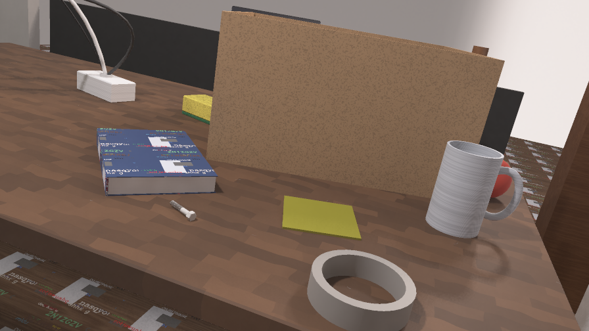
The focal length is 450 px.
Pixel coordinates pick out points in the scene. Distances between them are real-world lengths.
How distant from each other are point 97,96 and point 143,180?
488 mm

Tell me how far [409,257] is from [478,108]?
0.272 metres

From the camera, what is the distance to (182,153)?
0.630 metres

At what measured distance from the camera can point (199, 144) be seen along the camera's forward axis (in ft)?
2.480

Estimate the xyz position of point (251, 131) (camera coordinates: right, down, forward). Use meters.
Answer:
(-0.065, -0.051, 0.677)

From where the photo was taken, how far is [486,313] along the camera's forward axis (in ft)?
1.390

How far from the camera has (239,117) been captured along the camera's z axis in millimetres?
671

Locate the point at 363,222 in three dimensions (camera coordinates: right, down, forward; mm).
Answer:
(87, 73, 570)

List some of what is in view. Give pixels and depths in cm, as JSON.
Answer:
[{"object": "mug", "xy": [469, 189], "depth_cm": 55.6}, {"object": "tile", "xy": [319, 218], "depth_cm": 55.5}, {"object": "book", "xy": [152, 163], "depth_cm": 57.6}]

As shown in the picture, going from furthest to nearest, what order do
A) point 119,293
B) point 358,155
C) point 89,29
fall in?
point 119,293, point 89,29, point 358,155

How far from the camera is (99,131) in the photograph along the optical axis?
65.9 cm

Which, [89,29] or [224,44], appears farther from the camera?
[89,29]

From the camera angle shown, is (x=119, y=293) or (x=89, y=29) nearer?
(x=89, y=29)

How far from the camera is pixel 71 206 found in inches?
19.08

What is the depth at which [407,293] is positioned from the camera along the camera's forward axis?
0.389 metres

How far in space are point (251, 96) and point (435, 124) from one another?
0.897 feet

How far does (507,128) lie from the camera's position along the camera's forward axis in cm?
114.0

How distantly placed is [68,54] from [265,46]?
1170mm
